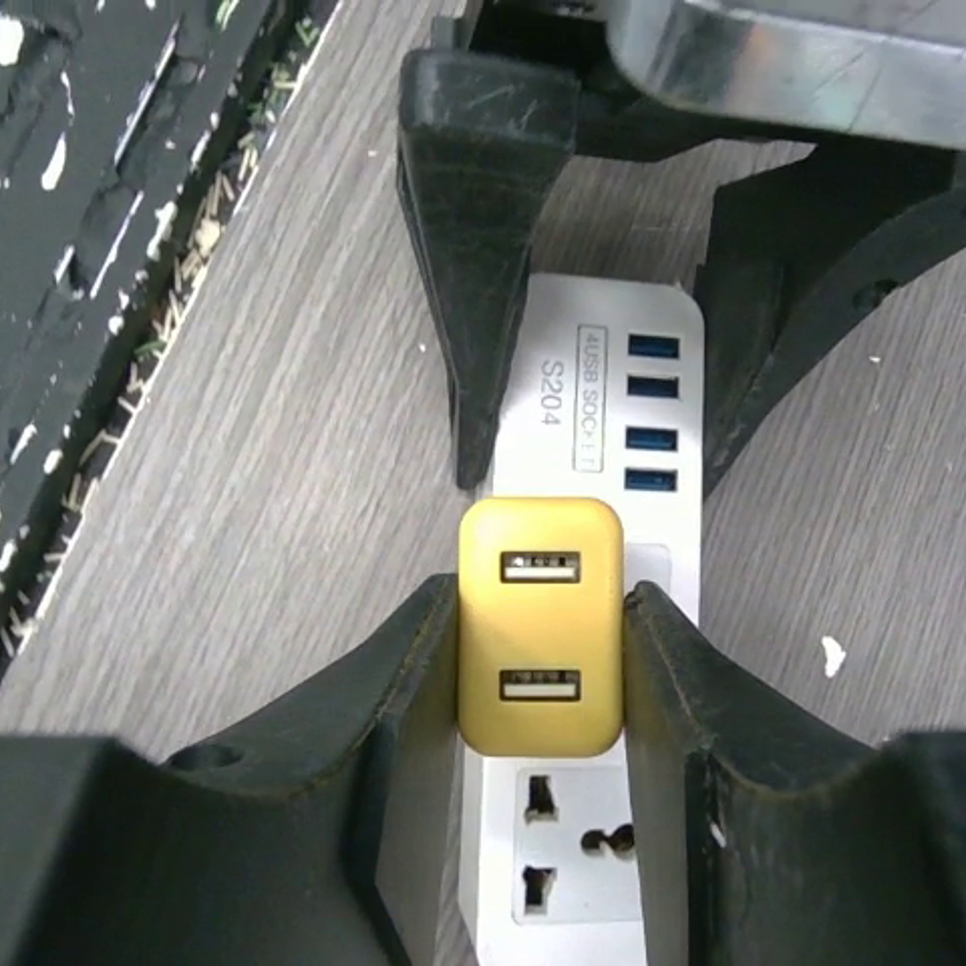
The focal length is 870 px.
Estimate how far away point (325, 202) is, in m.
0.22
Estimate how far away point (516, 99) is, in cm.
10.8
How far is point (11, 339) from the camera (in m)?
0.21
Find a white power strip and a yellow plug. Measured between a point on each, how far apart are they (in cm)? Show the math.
White power strip: pixel (598, 437), depth ≈ 19.7 cm
Yellow plug: pixel (538, 542), depth ≈ 13.2 cm
Difference across the image ≈ 2.4 cm
Depth difference = 19.7 − 13.2 = 6.5 cm
Straight-line distance = √(difference across the image² + depth difference²) = √(2.4² + 6.5²) = 6.9 cm
